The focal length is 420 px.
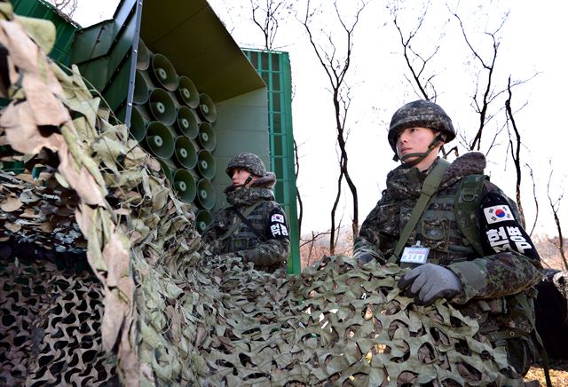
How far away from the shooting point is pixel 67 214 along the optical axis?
1.05 metres

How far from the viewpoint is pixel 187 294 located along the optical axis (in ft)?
3.63

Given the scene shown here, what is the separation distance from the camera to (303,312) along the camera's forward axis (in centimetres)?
127

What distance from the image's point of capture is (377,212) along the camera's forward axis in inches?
97.7

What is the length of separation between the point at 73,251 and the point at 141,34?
9.71ft

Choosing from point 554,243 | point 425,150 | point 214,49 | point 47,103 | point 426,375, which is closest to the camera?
point 47,103

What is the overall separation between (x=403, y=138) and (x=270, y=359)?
161 centimetres

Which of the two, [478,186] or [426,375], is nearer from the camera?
[426,375]

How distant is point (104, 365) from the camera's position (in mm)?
1266

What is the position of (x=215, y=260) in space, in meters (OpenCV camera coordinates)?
(-0.29, 0.28, 1.73)

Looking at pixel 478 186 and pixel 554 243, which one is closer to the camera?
pixel 478 186

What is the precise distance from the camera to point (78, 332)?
1.37m

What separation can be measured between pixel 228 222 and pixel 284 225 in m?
0.54

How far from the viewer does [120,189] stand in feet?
2.58

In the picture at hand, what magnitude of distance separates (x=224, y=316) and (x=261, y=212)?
2.50 m

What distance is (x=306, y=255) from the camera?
663 inches

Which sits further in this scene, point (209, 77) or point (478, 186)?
point (209, 77)

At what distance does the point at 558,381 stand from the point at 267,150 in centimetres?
418

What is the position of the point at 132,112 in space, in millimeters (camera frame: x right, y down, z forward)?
(-1275, -684, 3525)

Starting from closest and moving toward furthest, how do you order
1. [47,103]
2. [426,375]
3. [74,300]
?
[47,103], [426,375], [74,300]

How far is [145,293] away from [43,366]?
80 cm

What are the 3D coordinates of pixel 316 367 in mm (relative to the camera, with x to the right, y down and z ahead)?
(84, 452, 1090)

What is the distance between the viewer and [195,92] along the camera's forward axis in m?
4.60
